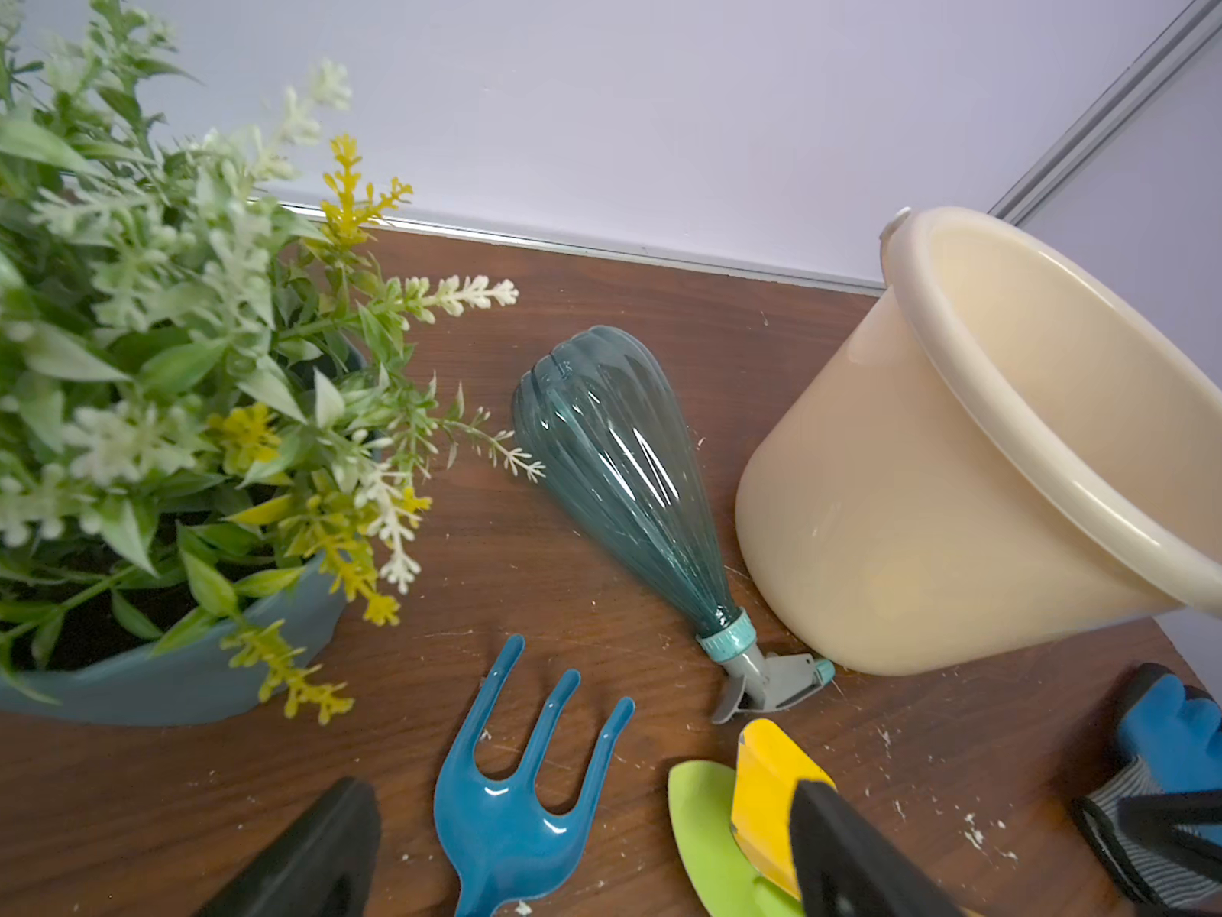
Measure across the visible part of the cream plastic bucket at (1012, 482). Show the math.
Real size ≈ 21.4 cm
Edges: (956, 662), (1153, 327)
Size in pixels = √((1153 − 956)² + (662 − 327)²) = 389 px
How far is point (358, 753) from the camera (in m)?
0.22
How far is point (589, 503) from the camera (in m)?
0.28
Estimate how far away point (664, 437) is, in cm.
27.4
